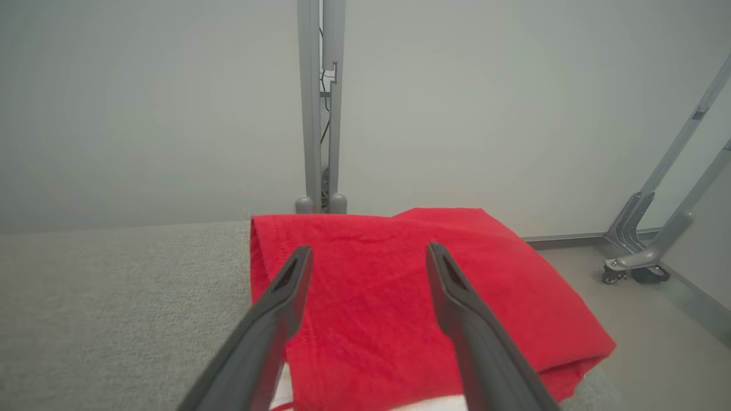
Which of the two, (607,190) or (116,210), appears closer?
(116,210)

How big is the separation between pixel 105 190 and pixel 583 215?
1173 millimetres

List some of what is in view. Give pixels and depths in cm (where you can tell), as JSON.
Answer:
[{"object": "vertical metal post", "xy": [310, 115], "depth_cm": 52.9}, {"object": "wheeled frame leg", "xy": [640, 268]}]

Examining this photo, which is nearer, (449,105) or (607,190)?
(449,105)

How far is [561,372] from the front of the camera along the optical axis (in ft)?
0.538

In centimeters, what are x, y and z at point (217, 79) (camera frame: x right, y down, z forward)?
(-24.7, -25.0, 46.5)

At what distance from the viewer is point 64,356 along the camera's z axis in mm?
172

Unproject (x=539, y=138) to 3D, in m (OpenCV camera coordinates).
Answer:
(0.400, -0.207, 0.642)

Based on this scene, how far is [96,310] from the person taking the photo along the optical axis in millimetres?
201

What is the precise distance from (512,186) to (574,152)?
163 mm

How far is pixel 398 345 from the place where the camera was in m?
0.151

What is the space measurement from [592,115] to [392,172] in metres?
0.469

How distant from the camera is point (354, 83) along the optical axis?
0.517 m

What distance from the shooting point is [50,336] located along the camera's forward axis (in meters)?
0.182

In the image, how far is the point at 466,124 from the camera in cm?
59.7

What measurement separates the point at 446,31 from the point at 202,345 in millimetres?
579

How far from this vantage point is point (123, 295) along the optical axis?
0.705 ft

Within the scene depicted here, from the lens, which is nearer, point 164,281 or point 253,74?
point 164,281
